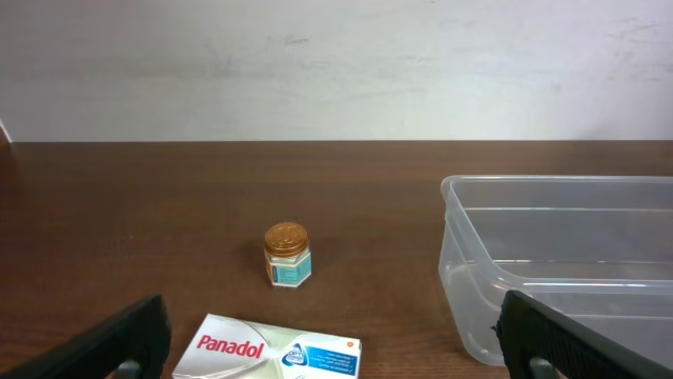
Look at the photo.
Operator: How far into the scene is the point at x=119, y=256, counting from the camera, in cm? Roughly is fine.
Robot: about 36 centimetres
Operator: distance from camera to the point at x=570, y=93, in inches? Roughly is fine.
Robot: about 24 inches
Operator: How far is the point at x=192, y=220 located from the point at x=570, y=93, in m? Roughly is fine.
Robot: about 0.65 metres
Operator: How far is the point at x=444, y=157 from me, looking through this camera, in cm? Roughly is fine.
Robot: about 58 centimetres
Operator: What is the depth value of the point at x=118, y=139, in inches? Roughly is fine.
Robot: about 24 inches
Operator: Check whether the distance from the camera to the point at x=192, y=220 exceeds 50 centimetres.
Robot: no
